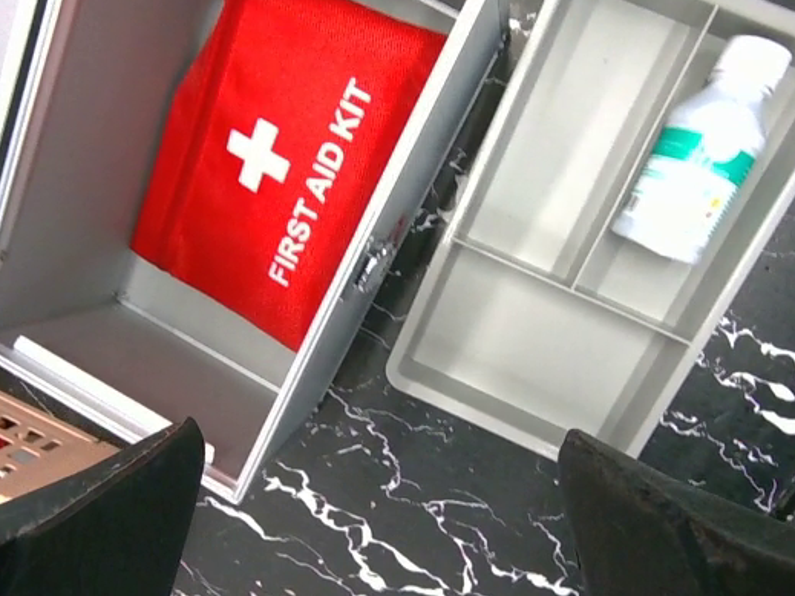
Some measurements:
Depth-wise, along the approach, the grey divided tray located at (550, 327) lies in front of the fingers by 15.5 cm.
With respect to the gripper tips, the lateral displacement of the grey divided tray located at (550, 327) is 9.6 cm to the right.
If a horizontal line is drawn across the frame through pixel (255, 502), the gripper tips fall above it.
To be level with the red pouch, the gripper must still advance 21.0 cm.
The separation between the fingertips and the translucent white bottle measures 22.1 cm.
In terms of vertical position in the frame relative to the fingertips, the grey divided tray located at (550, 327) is further up.
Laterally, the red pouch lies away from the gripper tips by 4.5 cm to the left.
